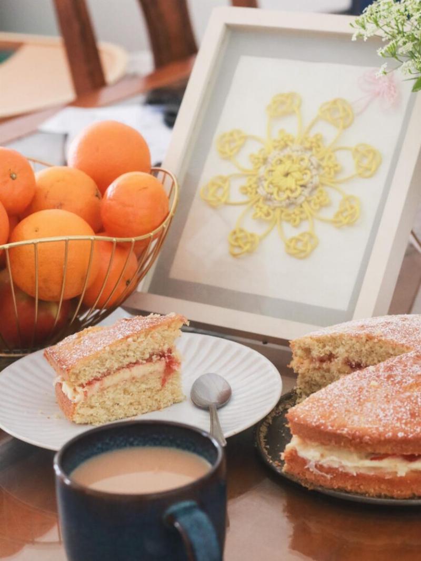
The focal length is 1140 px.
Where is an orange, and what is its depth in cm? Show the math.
Position in the image: (52, 254)
Endpoints: (48, 210), (57, 299)
Size in pixels = sqrt((57 - 48)^2 + (299 - 210)^2) = 89 px
Real size ≈ 6.8 cm
Distance from the camera = focal length * real size / size in pixels = 1140 * 6.8 / 89 = 87.1 cm
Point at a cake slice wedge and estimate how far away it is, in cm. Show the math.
Position in the image: (118, 368)
Endpoints: (56, 391), (176, 349)
Size in pixels = sqrt((176 - 56)^2 + (391 - 349)^2) = 127 px
Real size ≈ 9.1 cm
Distance from the camera = focal length * real size / size in pixels = 1140 * 9.1 / 127 = 81.7 cm
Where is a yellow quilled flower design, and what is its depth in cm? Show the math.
Position in the image: (291, 177)
Endpoints: (229, 233), (352, 122)
Size in pixels = sqrt((352 - 229)^2 + (233 - 122)^2) = 166 px
Real size ≈ 14.2 cm
Distance from the camera = focal length * real size / size in pixels = 1140 * 14.2 / 166 = 97.5 cm
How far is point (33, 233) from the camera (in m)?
0.85
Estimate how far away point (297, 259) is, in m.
0.95
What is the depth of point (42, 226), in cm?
85.3
